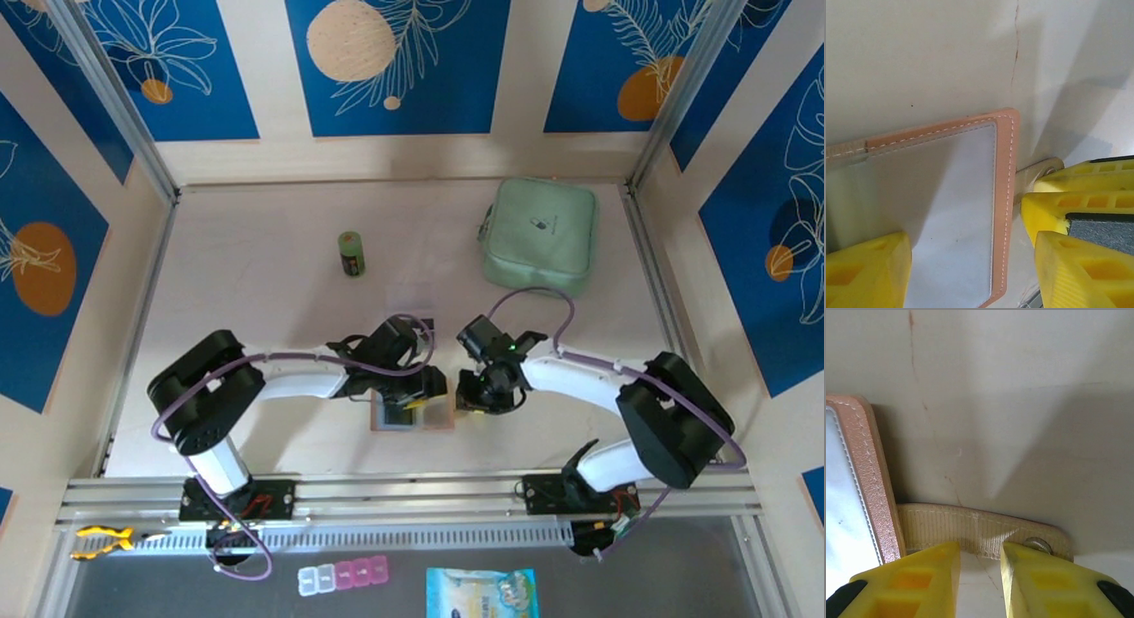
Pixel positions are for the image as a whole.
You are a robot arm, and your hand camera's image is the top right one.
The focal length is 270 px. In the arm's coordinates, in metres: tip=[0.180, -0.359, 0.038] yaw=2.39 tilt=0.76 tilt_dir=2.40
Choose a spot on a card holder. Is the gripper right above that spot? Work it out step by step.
Card holder: at (1006, 187)
Where the gripper would land: (942, 221)
Gap right in the picture ≈ 0.037 m
Gap up in the picture ≈ -0.001 m
Picture right, in the arm's axes = (cos(yaw), sin(yaw)) = (cos(2.39), sin(2.39)) = (-0.731, 0.683)
Picture up, in the arm's axes = (-sin(yaw), cos(yaw)) = (-0.683, -0.731)
Move = gap right × picture right + gap up × picture up = 0.037 × (-0.731, 0.683) + (-0.001) × (-0.683, -0.731) = (-0.026, 0.026) m
Goal = tip + move = (0.180, -0.359) + (-0.026, 0.026) = (0.154, -0.333) m
Distance to move = √((-0.026)² + 0.026²) = 0.037 m
Lined up (within 0.02 m)? 0.037 ≥ 0.02, so no
